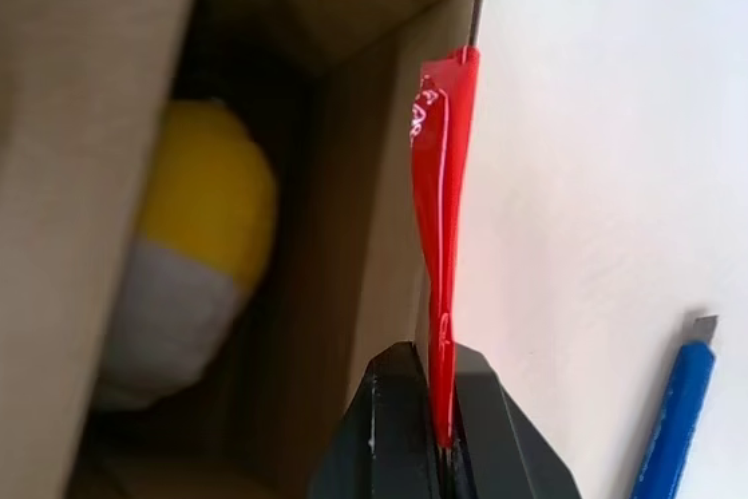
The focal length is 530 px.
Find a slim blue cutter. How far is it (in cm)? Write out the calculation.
Pixel: (664, 446)
Endpoints: (642, 459), (681, 471)
Span in the image = √((681 − 642)² + (471 − 459)²) = 41 px
True span ≈ 1.4 cm
Distance from the camera = focal length × true span ÷ span in the image = 530 × 1.4 ÷ 41 = 18.1 cm
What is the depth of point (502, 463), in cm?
6.1
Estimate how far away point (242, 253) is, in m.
0.136
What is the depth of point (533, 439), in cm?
6.7
